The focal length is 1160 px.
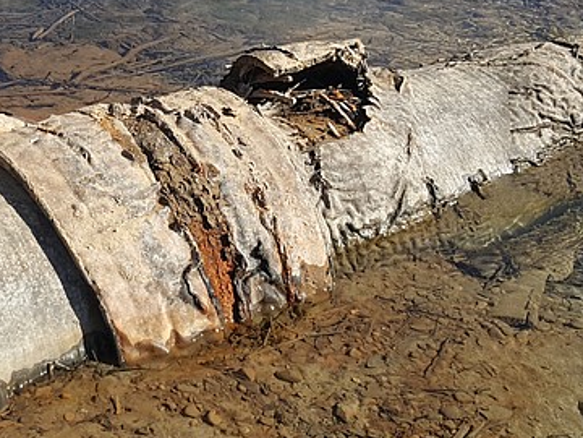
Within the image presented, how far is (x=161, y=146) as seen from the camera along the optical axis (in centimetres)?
422

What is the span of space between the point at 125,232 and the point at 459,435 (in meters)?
1.36

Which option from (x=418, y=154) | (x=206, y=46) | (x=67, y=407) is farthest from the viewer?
(x=206, y=46)

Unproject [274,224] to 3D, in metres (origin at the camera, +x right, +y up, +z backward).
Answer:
(-0.07, -0.02, -4.39)

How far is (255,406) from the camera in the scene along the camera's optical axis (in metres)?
4.19

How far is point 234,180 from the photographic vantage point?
427cm

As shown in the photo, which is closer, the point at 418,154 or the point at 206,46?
the point at 418,154

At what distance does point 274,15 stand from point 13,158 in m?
3.82

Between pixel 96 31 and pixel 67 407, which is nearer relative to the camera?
pixel 67 407

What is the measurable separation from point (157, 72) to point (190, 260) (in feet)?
9.31

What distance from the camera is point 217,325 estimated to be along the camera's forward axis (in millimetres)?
4297

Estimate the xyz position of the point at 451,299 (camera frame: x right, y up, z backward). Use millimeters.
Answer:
(647, -328, -4976)

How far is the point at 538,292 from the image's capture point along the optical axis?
16.8ft

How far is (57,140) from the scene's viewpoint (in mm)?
4134

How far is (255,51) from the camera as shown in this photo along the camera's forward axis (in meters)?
4.82

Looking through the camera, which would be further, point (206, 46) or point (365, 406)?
point (206, 46)

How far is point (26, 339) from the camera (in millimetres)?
3951

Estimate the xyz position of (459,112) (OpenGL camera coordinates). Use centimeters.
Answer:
(76, 50, -550)

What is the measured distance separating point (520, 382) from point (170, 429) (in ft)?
4.47

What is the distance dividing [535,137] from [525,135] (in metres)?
0.07

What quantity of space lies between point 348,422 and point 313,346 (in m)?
0.43

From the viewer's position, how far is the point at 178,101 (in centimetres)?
444

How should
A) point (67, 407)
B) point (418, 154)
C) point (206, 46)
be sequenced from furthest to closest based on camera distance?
1. point (206, 46)
2. point (418, 154)
3. point (67, 407)
